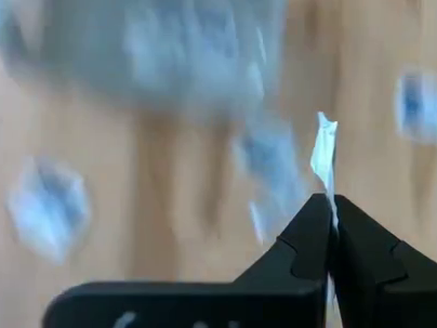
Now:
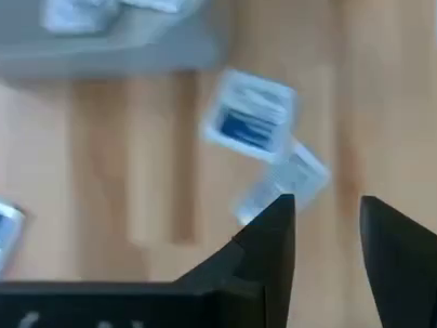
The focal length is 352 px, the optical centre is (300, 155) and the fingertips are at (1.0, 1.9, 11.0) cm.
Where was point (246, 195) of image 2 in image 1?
[257, 204]
